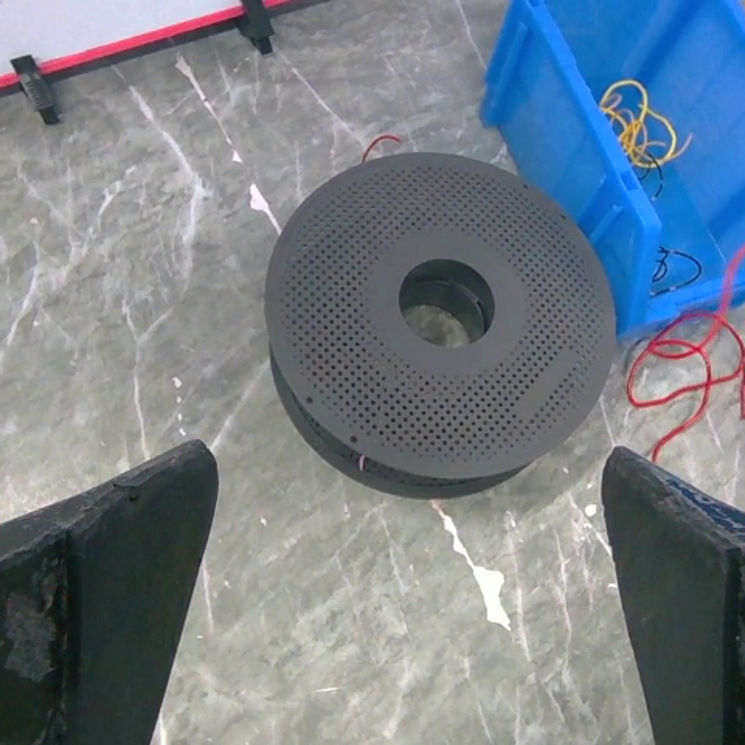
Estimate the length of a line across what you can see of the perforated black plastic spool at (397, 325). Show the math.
True span ≈ 19.5 cm
Opposite edges: (267, 325), (613, 325)
Span in pixels = 613 − 267 = 346 px
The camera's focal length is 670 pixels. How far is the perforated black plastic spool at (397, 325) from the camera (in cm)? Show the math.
Distance from the camera = focal length × true span ÷ span in pixels = 670 × 19.5 ÷ 346 = 37.8 cm
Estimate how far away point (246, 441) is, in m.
0.394
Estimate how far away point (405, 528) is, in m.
0.395
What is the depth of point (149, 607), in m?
0.114
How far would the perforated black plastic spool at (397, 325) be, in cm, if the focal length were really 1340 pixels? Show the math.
Distance from the camera = focal length × true span ÷ span in pixels = 1340 × 19.5 ÷ 346 = 75.5 cm
